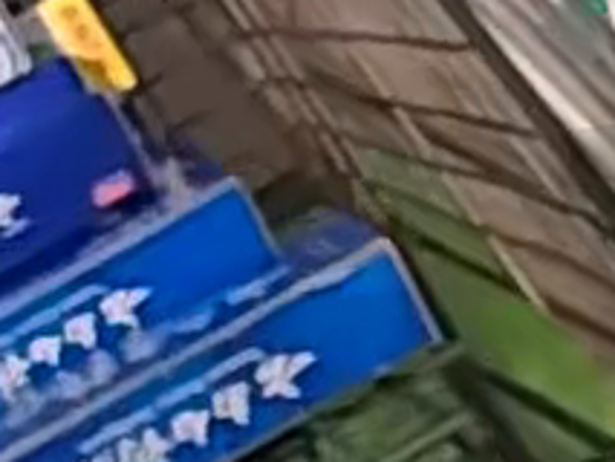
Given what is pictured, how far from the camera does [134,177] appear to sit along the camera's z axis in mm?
746

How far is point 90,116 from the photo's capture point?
751mm

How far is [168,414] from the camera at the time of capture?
0.676m

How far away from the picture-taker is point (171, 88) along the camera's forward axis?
0.995 metres

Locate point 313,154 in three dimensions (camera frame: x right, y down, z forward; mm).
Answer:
(3, -37, 996)

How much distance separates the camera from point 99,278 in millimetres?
730

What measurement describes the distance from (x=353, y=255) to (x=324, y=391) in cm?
4.6

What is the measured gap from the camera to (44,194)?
2.431 ft

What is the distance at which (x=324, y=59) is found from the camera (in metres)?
0.927

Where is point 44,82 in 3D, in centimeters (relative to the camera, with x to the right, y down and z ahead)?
(-9.7, -5.5, 76.5)

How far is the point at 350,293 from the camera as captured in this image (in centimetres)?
68.9

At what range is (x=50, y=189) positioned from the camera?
0.741m

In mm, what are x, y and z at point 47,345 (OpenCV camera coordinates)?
(-91, 40, 724)
